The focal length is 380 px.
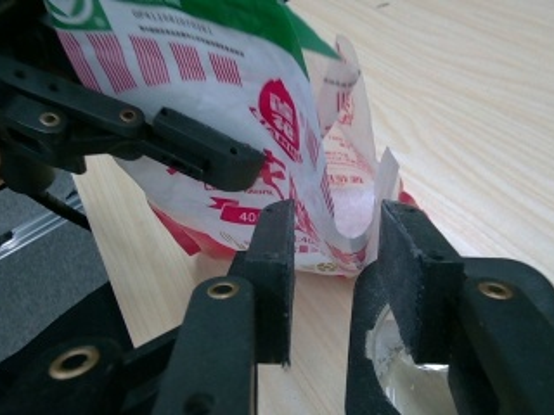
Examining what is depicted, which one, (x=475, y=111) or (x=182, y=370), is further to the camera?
(x=475, y=111)

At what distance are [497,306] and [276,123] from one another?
0.300 feet

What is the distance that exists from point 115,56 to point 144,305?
0.19 metres

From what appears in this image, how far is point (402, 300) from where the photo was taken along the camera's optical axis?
3.24 inches

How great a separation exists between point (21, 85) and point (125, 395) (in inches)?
4.20

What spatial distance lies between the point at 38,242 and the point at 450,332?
1384mm

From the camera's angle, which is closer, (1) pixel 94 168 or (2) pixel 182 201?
(2) pixel 182 201

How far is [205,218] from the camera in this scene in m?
0.18

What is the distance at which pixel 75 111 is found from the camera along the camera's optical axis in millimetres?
125

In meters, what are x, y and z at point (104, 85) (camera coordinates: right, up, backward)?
(-0.058, 0.041, -0.132)

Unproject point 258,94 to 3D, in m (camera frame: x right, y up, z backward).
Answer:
(-0.006, 0.038, -0.126)

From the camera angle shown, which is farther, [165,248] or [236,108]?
[165,248]

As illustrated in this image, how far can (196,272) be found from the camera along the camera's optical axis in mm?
272

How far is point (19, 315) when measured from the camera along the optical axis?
1.08 metres

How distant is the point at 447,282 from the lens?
0.230ft

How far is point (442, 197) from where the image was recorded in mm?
255

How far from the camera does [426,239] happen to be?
0.258 feet
